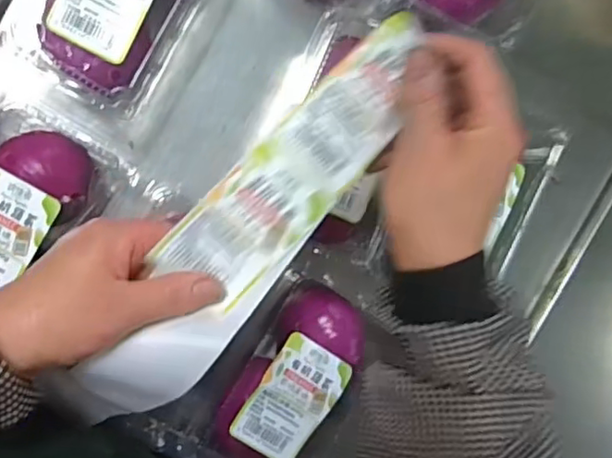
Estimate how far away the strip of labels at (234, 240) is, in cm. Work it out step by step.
Edge pixels: (419, 22), (88, 420)
Physical size: about 28.2 cm
Size in pixels = sqrt((419 - 88)^2 + (420 - 22)^2) = 518 px
Focal length: about 600 px
Distance = focal length * physical size / size in pixels = 600 * 28.2 / 518 = 32.7 cm
